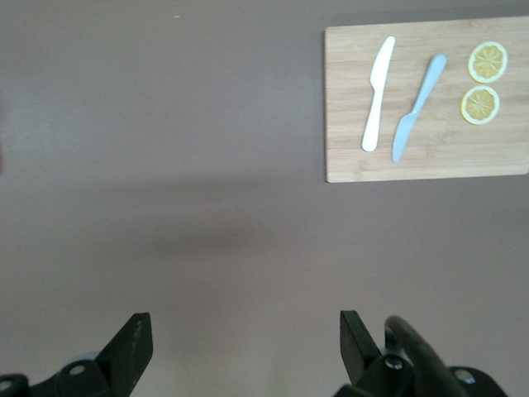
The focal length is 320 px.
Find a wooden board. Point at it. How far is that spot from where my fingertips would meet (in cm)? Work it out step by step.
Where the fingertips would meet: at (245, 316), depth ~ 16.4 cm
Wooden board: at (426, 161), depth ~ 51.6 cm
Ahead = object depth - fingertip depth = 51.6 - 16.4 = 35.2 cm
Right of the fingertips ~ 27.0 cm
Down from the fingertips ~ -12.2 cm
Straight-line distance = sqrt(ahead**2 + right**2 + down**2) = sqrt(35.2**2 + 27.0**2 + (-12.2)**2) = 46.0 cm
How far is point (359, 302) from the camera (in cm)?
57.4
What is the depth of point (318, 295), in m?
0.572
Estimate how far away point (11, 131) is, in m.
0.528
